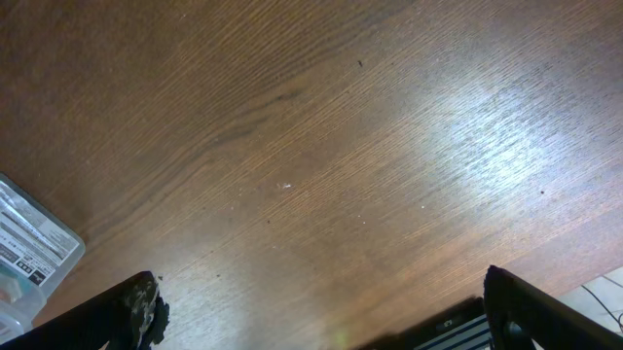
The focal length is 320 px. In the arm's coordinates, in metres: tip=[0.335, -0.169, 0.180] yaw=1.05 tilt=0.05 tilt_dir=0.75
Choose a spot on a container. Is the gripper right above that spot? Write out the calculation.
Container: at (42, 247)
Spot straight below the gripper: (299, 119)
Offset right in the image ≈ -0.220 m
Offset up in the image ≈ -0.100 m
Image right, in the arm's axes = (cos(yaw), sin(yaw)) = (cos(1.05), sin(1.05)) = (0.498, 0.867)
Image up, in the arm's axes = (-sin(yaw), cos(yaw)) = (-0.867, 0.498)
Move = offset right × image right + offset up × image up = -0.220 × (0.498, 0.867) + (-0.100) × (-0.867, 0.498) = (-0.023, -0.241) m
New position = tip + move = (0.335, -0.169) + (-0.023, -0.241) = (0.312, -0.410) m
Length of the move = √((-0.023)² + (-0.241)²) = 0.242 m
Lined up (within 0.02 m)? 0.242 ≥ 0.02, so no
